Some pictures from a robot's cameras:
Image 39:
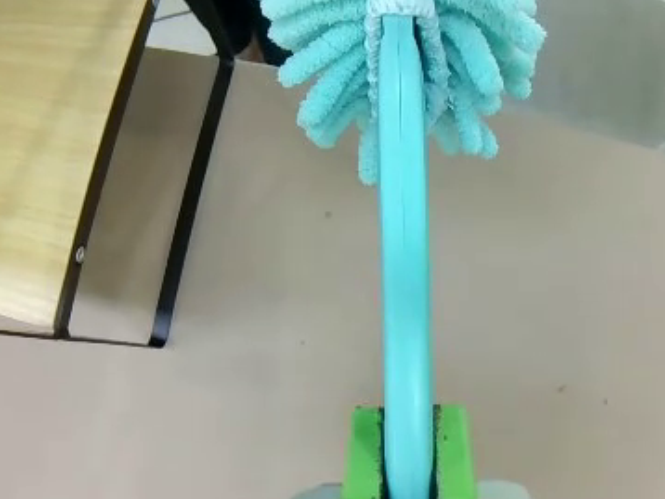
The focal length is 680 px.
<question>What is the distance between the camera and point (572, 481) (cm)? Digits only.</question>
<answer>43.7</answer>
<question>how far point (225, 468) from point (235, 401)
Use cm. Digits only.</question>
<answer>4.6</answer>
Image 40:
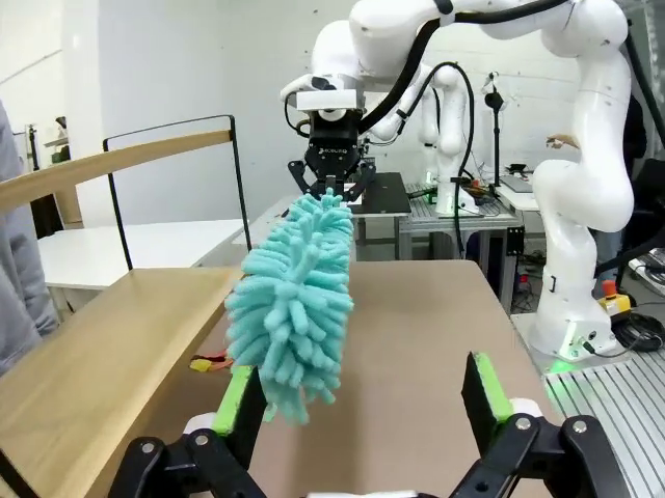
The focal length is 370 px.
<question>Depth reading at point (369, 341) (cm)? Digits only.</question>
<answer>58.1</answer>
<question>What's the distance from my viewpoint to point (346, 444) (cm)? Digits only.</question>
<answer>39.3</answer>
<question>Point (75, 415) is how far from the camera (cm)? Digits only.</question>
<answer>22.2</answer>
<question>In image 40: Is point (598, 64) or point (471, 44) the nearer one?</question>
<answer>point (598, 64)</answer>
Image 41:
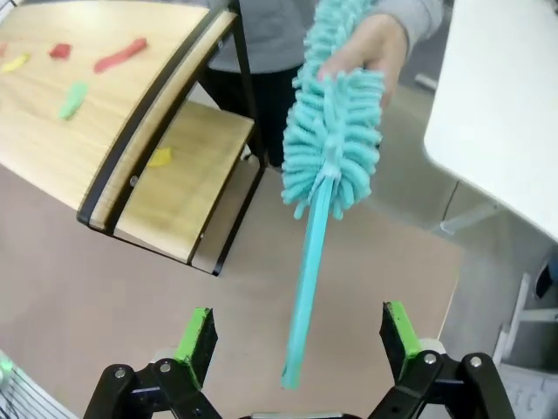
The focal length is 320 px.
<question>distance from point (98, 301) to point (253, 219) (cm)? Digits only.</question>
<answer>33.6</answer>
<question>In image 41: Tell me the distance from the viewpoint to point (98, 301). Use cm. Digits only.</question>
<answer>53.4</answer>
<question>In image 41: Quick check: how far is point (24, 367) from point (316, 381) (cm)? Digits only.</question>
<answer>64.9</answer>
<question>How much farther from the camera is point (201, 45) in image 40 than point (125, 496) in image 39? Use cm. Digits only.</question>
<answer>190.3</answer>
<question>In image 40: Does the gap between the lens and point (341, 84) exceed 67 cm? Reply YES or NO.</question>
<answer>NO</answer>
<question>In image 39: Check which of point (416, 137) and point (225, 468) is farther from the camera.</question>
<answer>point (225, 468)</answer>
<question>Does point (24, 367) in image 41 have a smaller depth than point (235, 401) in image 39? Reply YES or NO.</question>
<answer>NO</answer>
